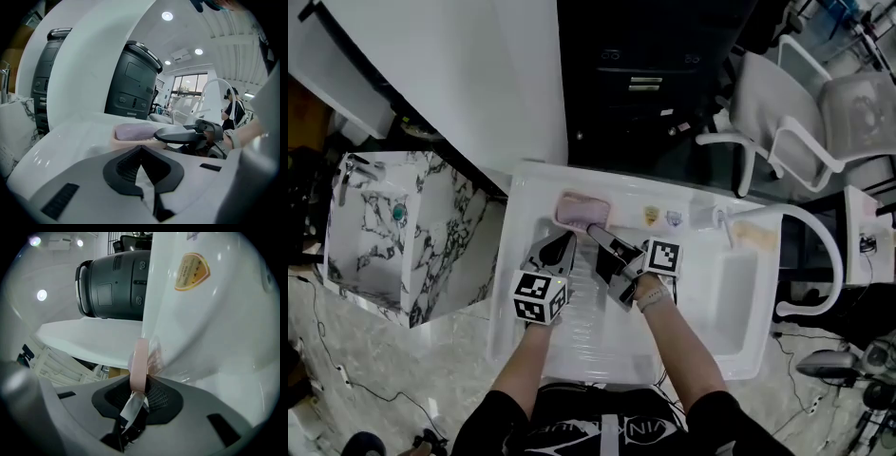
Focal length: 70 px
The photo places the pink soap dish at (123, 143) at a depth of 11 cm.
As far as I can tell, the dark grey cabinet at (130, 82) is 51 cm from the camera.
The distance from the camera to the point at (182, 86) is 450 cm.
A string stretched from the dark grey cabinet at (130, 82) to the point at (156, 92) would measure 120 cm.
The point at (164, 82) sits 549 cm from the camera.
Of the point at (183, 91) and the point at (131, 55), the camera is farther from the point at (183, 91).
